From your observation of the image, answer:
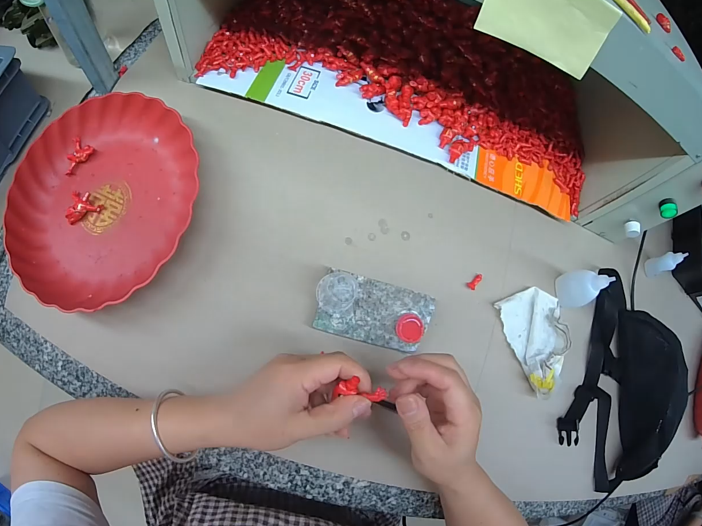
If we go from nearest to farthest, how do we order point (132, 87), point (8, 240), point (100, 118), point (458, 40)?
1. point (8, 240)
2. point (100, 118)
3. point (132, 87)
4. point (458, 40)

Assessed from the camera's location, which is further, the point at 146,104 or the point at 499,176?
the point at 499,176

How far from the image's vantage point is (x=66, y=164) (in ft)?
1.07

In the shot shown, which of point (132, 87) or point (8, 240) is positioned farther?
point (132, 87)

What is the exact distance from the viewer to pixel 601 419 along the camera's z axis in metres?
0.39

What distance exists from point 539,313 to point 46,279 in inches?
22.56

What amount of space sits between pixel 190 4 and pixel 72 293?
13.61 inches

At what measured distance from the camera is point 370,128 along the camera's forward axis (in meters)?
0.40

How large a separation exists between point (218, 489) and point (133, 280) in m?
0.29

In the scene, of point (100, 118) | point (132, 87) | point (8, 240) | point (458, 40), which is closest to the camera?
point (8, 240)

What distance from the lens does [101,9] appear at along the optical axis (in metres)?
0.39

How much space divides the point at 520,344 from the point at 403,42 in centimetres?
41.7

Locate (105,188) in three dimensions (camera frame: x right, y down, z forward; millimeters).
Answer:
(-283, -84, 332)

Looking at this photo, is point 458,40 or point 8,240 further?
point 458,40

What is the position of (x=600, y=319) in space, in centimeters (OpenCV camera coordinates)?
(36.0, 8.5, 41.0)

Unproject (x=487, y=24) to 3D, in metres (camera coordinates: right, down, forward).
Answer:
(0.109, -0.176, 0.209)

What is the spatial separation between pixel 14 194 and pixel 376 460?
0.52 meters

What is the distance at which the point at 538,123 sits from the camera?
44.9 cm

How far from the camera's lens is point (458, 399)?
240 mm

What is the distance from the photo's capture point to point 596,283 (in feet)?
1.17

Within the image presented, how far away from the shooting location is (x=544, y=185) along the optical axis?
43.7cm

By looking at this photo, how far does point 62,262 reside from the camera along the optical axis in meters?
0.31

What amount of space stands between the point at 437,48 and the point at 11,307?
2.210 feet
